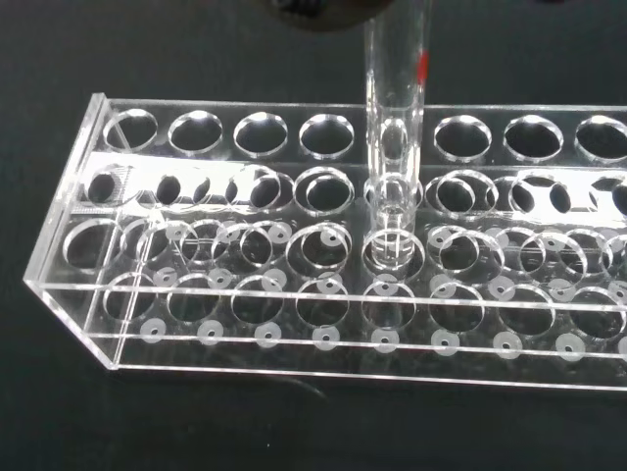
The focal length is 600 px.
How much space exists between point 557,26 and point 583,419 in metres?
0.227

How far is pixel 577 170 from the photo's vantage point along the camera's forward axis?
20.6cm

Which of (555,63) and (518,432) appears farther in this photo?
(555,63)

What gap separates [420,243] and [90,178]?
0.381 ft

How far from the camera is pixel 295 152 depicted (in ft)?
0.713

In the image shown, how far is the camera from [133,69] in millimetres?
344

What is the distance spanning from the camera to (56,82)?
340 mm

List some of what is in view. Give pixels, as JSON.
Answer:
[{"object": "clear glass test tube", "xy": [396, 108]}]

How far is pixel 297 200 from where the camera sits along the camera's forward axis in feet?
0.685

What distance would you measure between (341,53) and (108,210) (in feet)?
0.607

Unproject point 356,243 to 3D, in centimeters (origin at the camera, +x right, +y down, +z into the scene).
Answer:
(1.4, 0.2, 20.3)

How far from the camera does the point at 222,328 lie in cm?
23.8

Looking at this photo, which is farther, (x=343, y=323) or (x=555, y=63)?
(x=555, y=63)

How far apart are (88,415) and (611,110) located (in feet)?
0.746

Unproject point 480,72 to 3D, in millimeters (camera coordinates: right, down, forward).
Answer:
(89, -90, 328)

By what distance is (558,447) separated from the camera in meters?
0.221

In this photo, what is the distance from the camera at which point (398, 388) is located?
235 mm

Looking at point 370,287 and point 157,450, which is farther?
point 157,450
